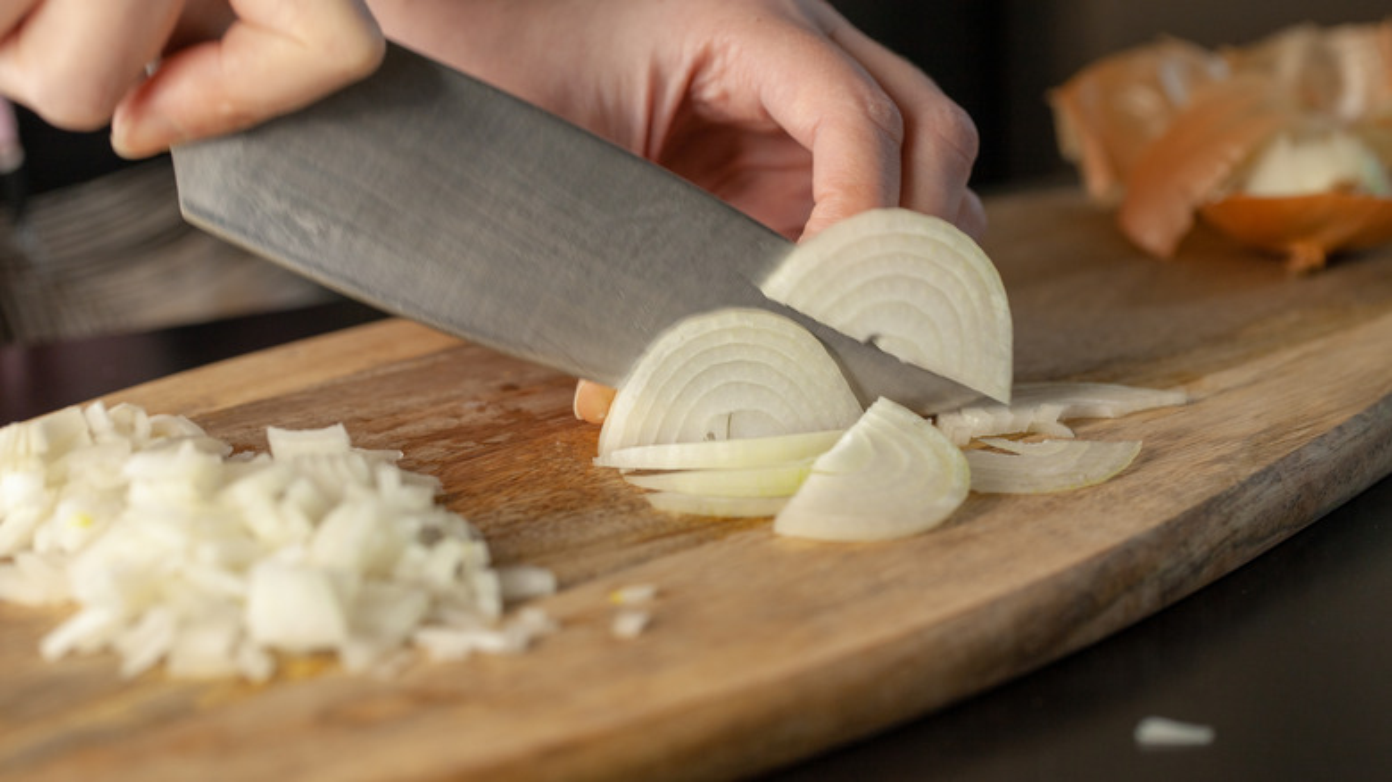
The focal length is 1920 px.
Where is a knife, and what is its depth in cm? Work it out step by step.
Pixel: (502, 224)
Endpoints: (181, 145), (973, 395)
Span in the image = sqrt((973 - 181)**2 + (395 - 145)**2) = 831 px
Real span ~ 18.2 cm
Distance from the camera = focal length * real span / span in the image = 1920 * 18.2 / 831 = 42.1 cm
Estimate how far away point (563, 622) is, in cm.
35.9
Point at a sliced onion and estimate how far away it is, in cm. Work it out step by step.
Pixel: (729, 384)
Endpoints: (614, 400), (839, 368)
Span in the image = sqrt((839 - 614)**2 + (400 - 368)**2) = 227 px
Real span ~ 5.0 cm
Distance from the camera = focal length * real span / span in the image = 1920 * 5.0 / 227 = 42.3 cm
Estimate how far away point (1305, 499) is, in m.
0.405
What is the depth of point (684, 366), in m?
0.424
